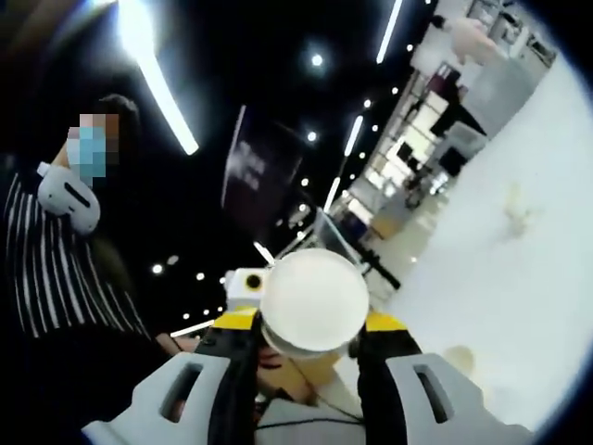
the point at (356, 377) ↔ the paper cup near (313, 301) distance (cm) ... 43.8
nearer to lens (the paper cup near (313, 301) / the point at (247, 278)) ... paper cup near (313, 301)
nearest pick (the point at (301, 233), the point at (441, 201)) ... point at (441, 201)
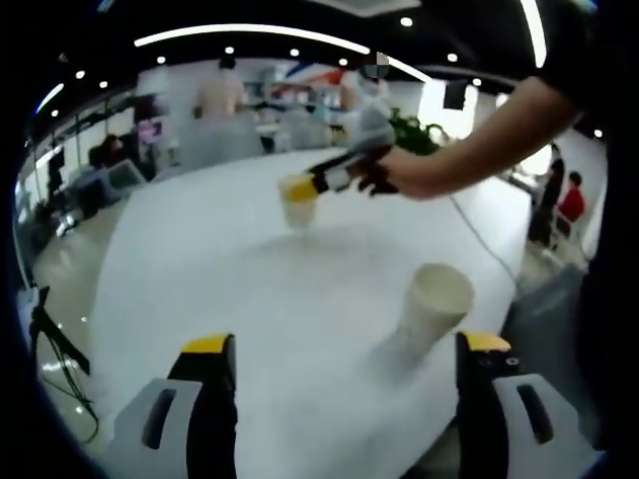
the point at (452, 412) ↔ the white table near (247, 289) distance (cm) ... 33.5
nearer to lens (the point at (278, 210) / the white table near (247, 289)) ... white table near (247, 289)
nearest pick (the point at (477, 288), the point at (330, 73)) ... point at (477, 288)
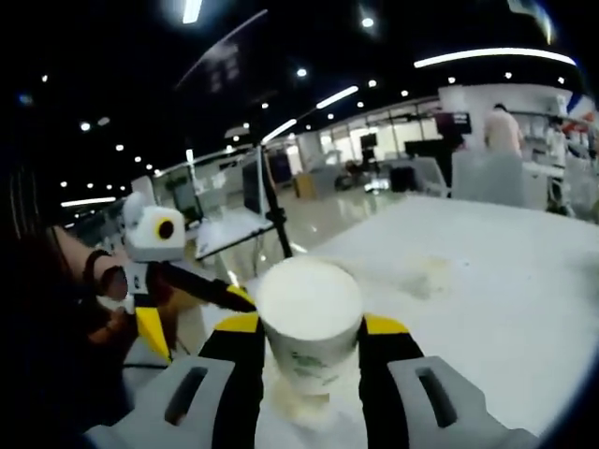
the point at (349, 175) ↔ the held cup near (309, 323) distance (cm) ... 545.9
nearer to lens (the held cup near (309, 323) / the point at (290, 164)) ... held cup near (309, 323)
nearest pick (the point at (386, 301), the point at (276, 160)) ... point at (386, 301)
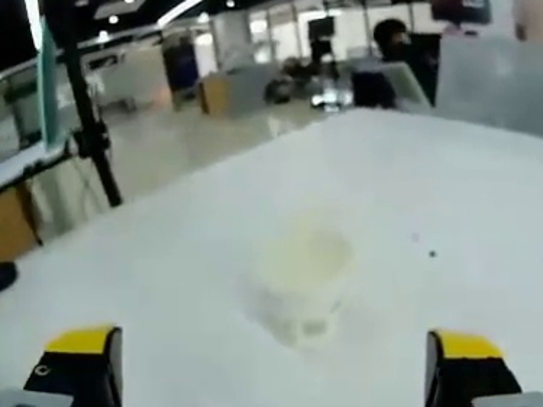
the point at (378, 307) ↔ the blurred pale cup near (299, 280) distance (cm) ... 10.5
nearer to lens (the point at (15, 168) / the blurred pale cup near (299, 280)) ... blurred pale cup near (299, 280)
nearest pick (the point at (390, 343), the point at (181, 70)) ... point at (390, 343)
